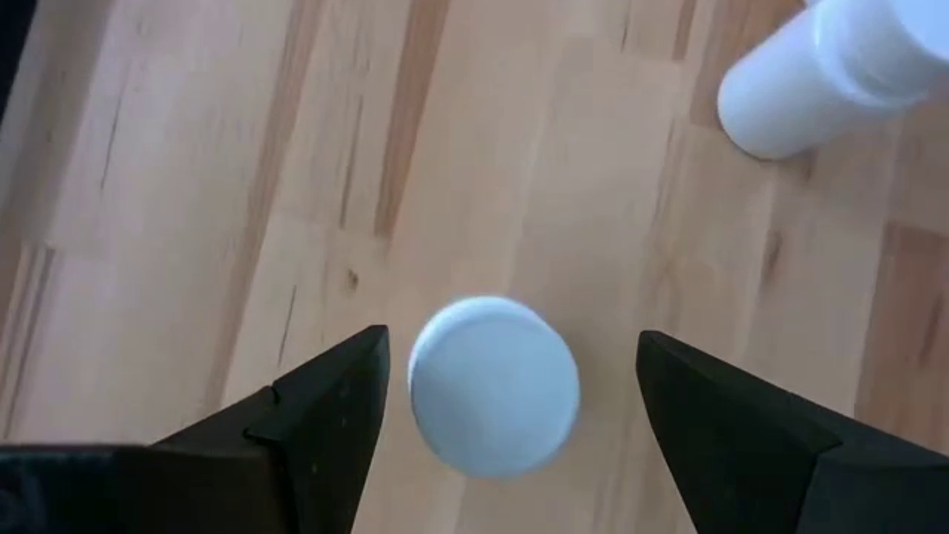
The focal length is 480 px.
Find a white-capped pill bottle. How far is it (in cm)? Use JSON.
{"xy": [493, 387], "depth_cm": 9.8}
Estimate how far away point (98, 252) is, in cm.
16.3
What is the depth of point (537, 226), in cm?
17.2
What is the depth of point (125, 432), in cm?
16.0
